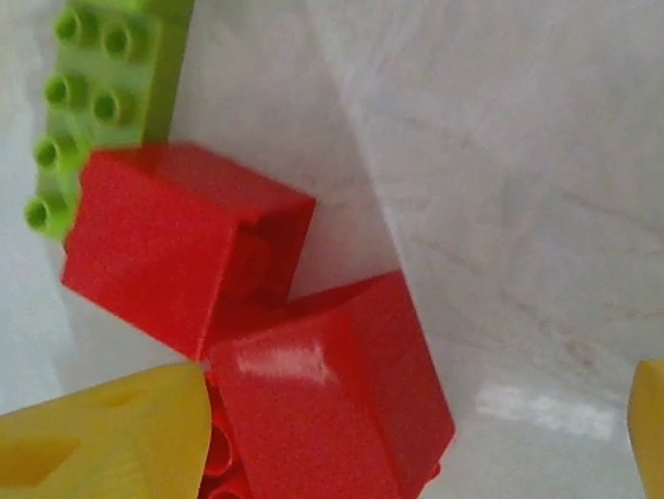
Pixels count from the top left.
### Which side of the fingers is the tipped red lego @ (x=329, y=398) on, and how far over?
Left: 0.016 meters.

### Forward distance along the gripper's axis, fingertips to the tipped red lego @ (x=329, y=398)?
Roughly 0.014 meters.

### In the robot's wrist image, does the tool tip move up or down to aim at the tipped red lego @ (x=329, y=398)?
Down.

